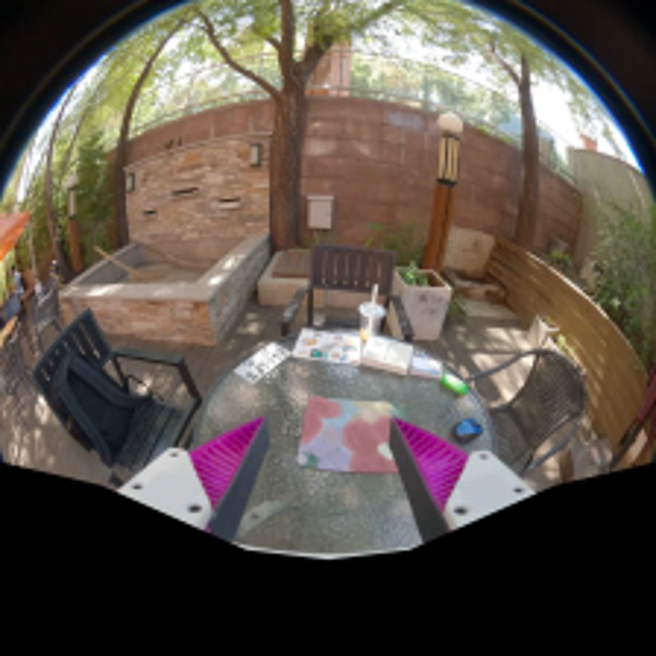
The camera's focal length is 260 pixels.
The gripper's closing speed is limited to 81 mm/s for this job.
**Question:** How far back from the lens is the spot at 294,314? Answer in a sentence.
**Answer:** In camera coordinates, the spot at 294,314 has a depth of 3.8 feet.

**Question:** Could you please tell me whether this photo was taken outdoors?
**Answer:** Yes, the photo was taken outdoors.

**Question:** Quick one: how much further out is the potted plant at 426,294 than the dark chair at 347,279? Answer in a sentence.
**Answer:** The front-to-back separation from the dark chair at 347,279 back to the potted plant at 426,294 is 1.4 feet.

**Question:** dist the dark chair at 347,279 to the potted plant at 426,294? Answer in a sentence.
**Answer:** Going straight from the dark chair at 347,279 to the potted plant at 426,294 covers 2.5 feet.

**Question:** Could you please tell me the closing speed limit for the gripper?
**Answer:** 81 mm/s.

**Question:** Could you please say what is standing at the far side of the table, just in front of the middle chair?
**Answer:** It is a clear cup with a straw.

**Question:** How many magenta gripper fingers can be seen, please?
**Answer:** Two fingers.

